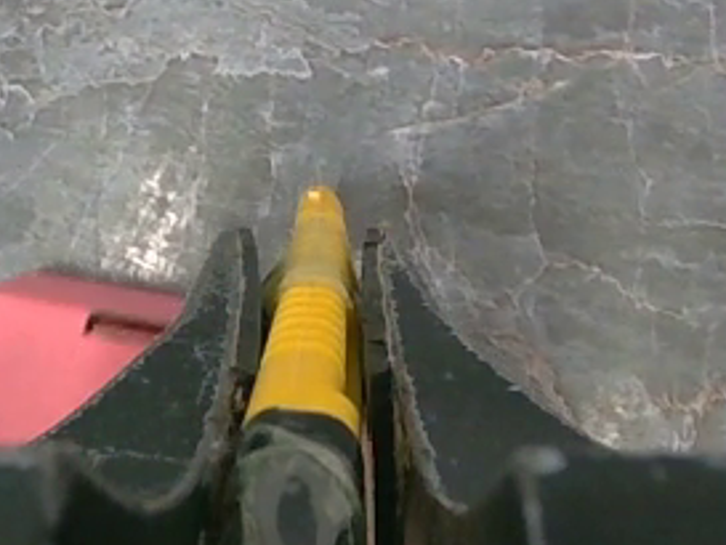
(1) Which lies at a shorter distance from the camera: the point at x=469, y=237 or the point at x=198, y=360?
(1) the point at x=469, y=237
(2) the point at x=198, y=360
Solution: (2) the point at x=198, y=360
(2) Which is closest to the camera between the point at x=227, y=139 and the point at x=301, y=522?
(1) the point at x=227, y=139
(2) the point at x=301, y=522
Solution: (2) the point at x=301, y=522
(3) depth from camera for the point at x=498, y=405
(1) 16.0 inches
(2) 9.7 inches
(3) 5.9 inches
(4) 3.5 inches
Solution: (4) 3.5 inches
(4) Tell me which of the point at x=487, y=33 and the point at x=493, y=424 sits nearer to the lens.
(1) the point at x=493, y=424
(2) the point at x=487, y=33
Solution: (1) the point at x=493, y=424
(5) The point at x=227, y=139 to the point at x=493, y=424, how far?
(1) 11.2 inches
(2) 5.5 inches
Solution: (2) 5.5 inches
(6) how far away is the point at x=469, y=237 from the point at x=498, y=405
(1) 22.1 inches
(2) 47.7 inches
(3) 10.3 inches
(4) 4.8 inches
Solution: (4) 4.8 inches
